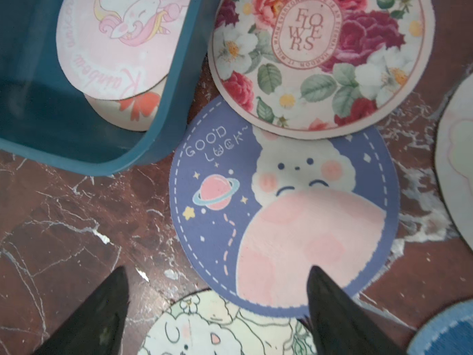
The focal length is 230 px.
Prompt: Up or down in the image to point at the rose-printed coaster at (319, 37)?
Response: up

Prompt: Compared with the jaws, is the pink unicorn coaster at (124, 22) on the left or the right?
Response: left

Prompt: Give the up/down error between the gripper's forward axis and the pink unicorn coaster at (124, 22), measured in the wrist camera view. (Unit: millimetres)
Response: up 88 mm

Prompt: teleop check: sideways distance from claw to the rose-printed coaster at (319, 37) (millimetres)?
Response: right 88 mm

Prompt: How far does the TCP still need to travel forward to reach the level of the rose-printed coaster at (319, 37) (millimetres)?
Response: 153 mm

